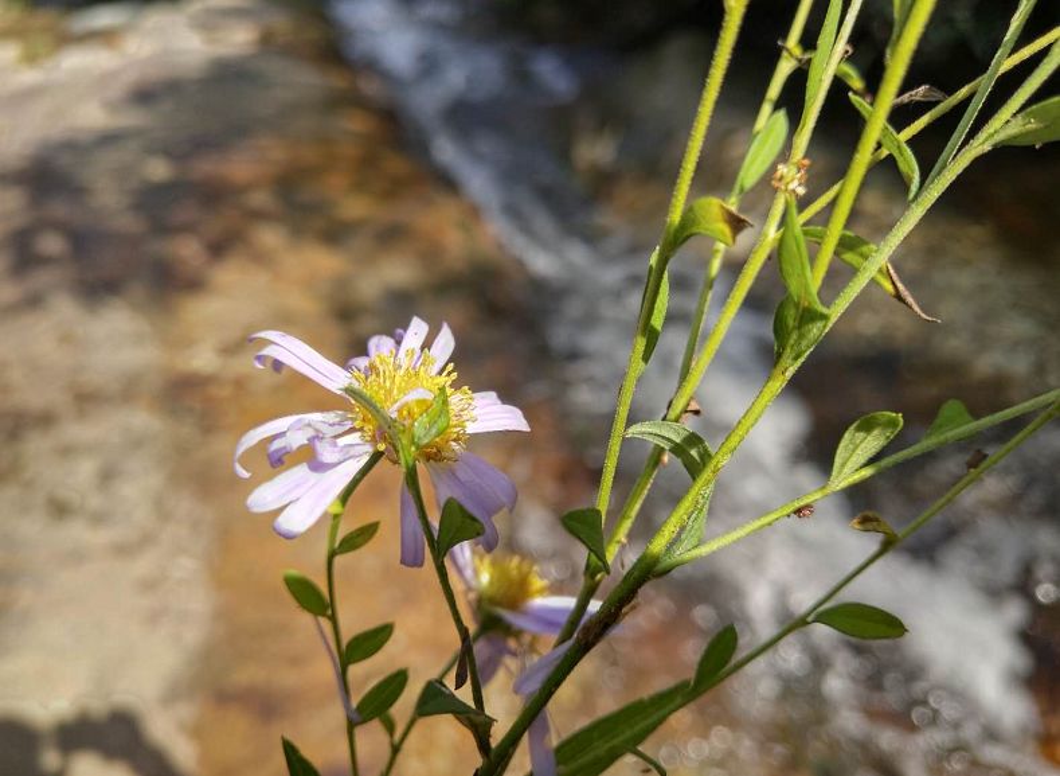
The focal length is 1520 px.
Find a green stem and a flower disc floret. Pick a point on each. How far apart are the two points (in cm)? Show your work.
Green stem: pixel (857, 478), depth ~ 14.2 cm
Flower disc floret: pixel (411, 401), depth ~ 16.9 cm
Difference across the image ~ 4.4 cm
Depth difference = 16.9 - 14.2 = 2.7 cm
Straight-line distance = sqrt(difference across the image**2 + depth difference**2) = sqrt(4.4**2 + 2.7**2) = 5.2 cm
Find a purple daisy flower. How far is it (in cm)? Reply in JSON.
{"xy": [364, 436], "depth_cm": 17.0}
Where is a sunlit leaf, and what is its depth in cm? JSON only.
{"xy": [617, 733], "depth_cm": 15.8}
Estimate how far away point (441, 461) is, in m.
0.167
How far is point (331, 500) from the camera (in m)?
0.160
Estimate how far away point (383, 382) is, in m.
0.178
